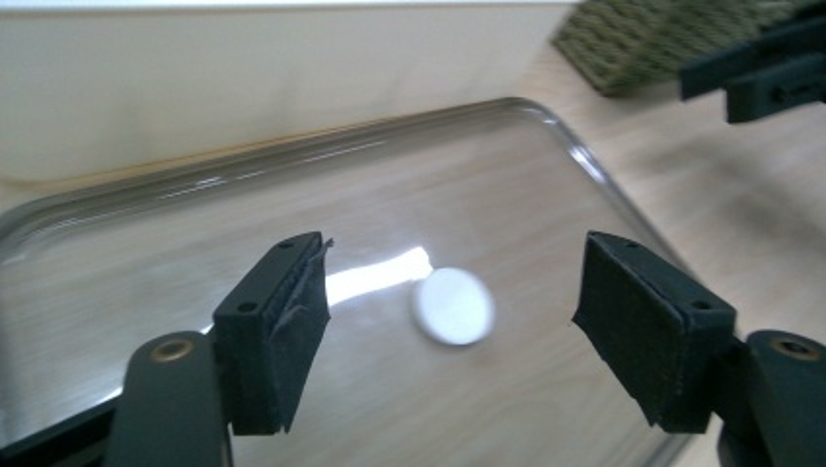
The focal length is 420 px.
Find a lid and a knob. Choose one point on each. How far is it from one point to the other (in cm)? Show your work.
Lid: pixel (293, 224), depth ≈ 18.4 cm
Knob: pixel (452, 304), depth ≈ 18.4 cm
Gap across the image ≈ 7.8 cm
Depth gap = 18.4 − 18.4 = 0.0 cm
Total distance = √(gap across the image² + depth gap²) = √(7.8² + 0.0²) = 7.8 cm
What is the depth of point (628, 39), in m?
0.307
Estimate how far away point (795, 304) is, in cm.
27.7
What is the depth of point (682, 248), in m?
0.269
